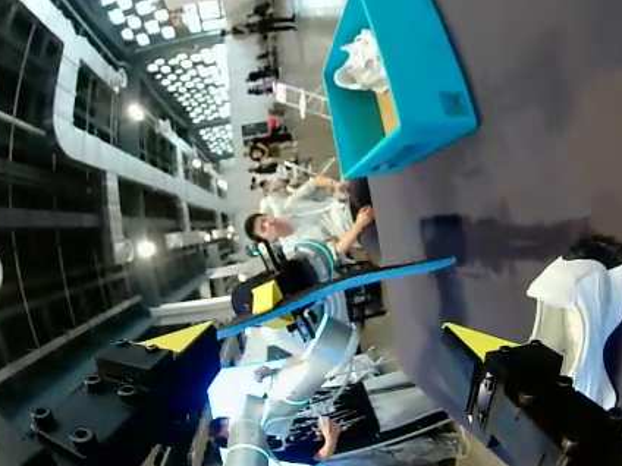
Prompt: What is the distance between the camera and the shoe at [581, 312]? Roughly is fine. Answer in a sentence.
Response: I'd estimate 19 centimetres.

Prompt: So how far away from us is the surface at [415, 449] in this picture? Roughly is fine. Tell me briefly.
Response: Close to 195 centimetres.

Prompt: Quick one: depth of the surface at [383, 10]? Roughly is fine. Tell me briefly.
Response: Roughly 39 centimetres from the viewpoint.

Prompt: Camera distance of the surface at [101, 201]? Roughly is fine. Answer in a sentence.
Response: It's 531 centimetres away.

Prompt: Estimate the distance between the camera and the surface at [408, 44]. Roughly is fine. Tell me briefly.
Response: Estimated at 39 centimetres.

